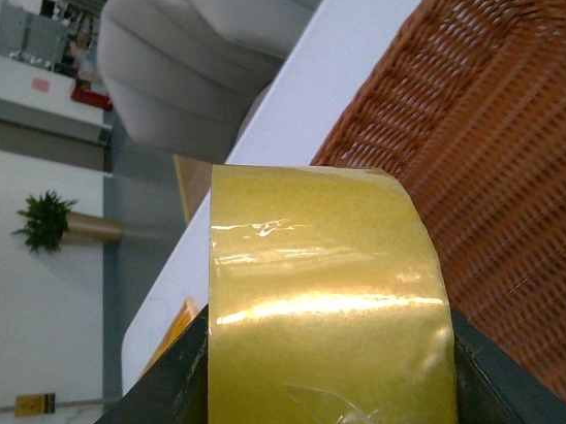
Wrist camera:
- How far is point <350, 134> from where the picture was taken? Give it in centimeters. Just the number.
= 33.5
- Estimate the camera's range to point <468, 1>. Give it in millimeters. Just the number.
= 272
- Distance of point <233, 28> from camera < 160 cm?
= Yes
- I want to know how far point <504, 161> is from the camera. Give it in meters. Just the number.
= 0.271
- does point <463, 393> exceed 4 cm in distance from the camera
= Yes
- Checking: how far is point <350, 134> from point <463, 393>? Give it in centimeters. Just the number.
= 27.6
